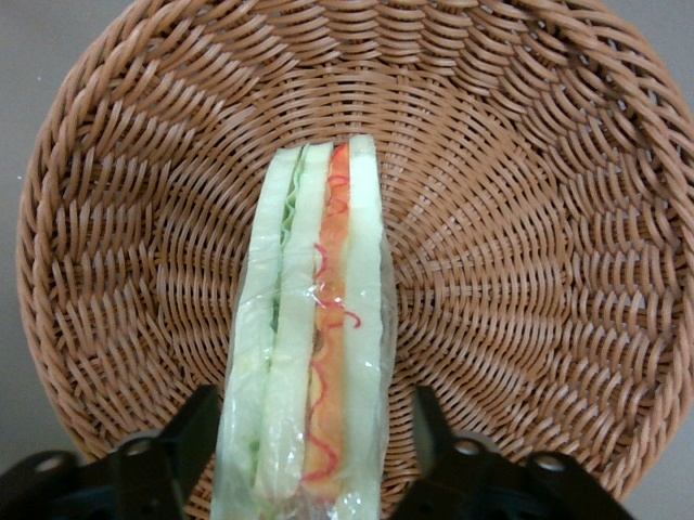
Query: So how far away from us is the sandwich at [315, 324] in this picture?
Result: 13.8 cm
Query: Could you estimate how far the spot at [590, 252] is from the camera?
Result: 20.3 cm
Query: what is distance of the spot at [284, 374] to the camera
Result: 13.0 cm
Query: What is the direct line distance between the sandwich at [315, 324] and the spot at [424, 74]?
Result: 13.2 cm
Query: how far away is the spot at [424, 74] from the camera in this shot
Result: 19.6 cm
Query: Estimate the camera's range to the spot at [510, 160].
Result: 20.1 cm
